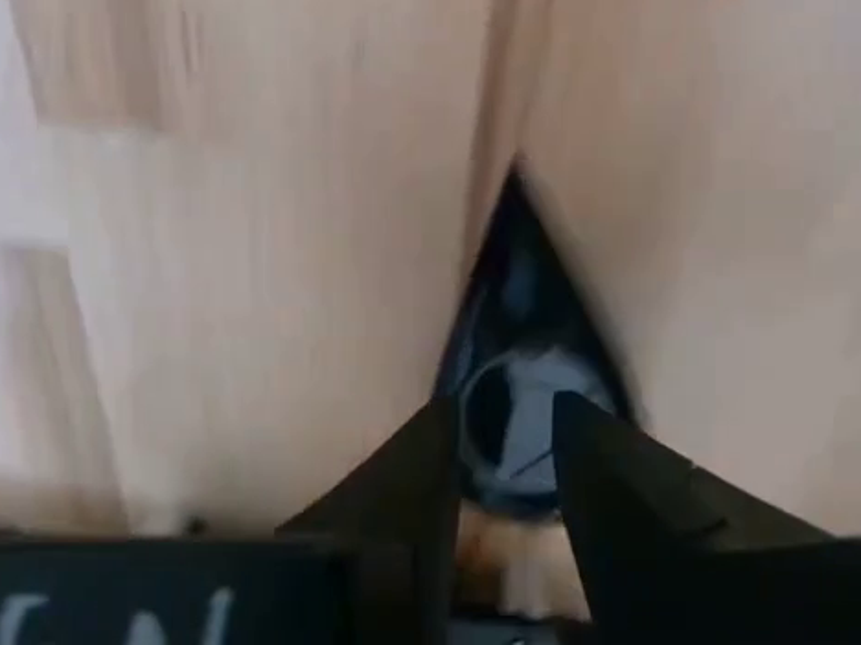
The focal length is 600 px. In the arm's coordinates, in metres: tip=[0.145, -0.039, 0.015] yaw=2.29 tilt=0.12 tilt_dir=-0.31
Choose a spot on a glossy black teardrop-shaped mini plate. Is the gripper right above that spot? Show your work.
Glossy black teardrop-shaped mini plate: at (527, 351)
Where the gripper would land: (512, 364)
Gap right in the picture ~ 0.003 m
Gap up in the picture ~ 0.003 m
Picture right, in the arm's axes = (cos(yaw), sin(yaw)) = (cos(2.29), sin(2.29)) = (-0.659, 0.752)
Picture up, in the arm's axes = (-sin(yaw), cos(yaw)) = (-0.752, -0.659)
Move = gap right * picture right + gap up * picture up = 0.003 * (-0.659, 0.752) + 0.003 * (-0.752, -0.659) = (-0.004, 0.000) m
Goal = tip + move = (0.145, -0.039) + (-0.004, 0.000) = (0.141, -0.039) m
Distance to move = sqrt((-0.004)**2 + 0.000**2) = 0.004 m
Lined up (within 0.02 m)? 0.004 < 0.02, so yes
